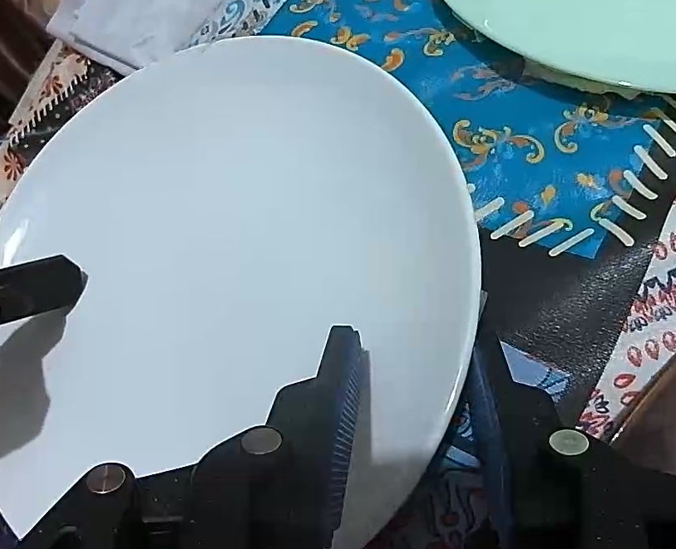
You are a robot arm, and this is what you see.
The vector from the surface at 458,373 to the surface at 148,163 has a length of 6 inches.
In this photo, of the surface at 155,489 and the surface at 148,163, the one closer to the camera is the surface at 155,489.
Between the surface at 382,436 and the surface at 172,272, the one lying at greater depth is the surface at 172,272.
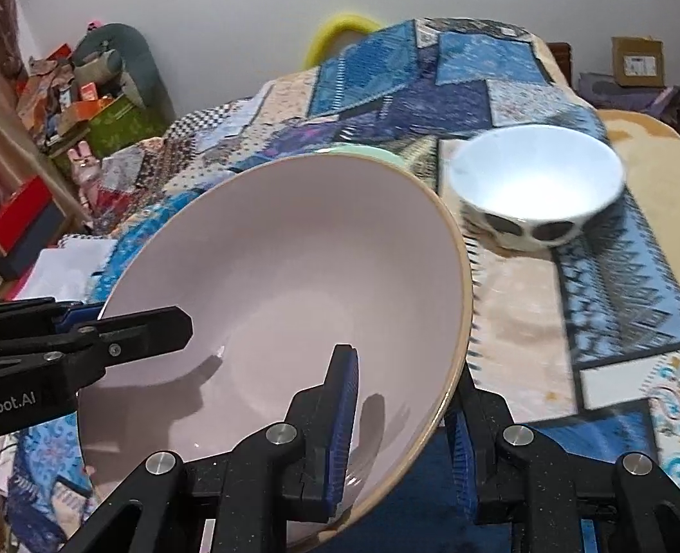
The vector from the surface at 401,346 to the surface at 638,35 has a length of 74 inches.
In this photo, of the surface at 638,35 and the surface at 579,341, the one closer to the camera is the surface at 579,341.
Between the surface at 659,131 and the surface at 373,350, the one lying at greater depth is the surface at 659,131.
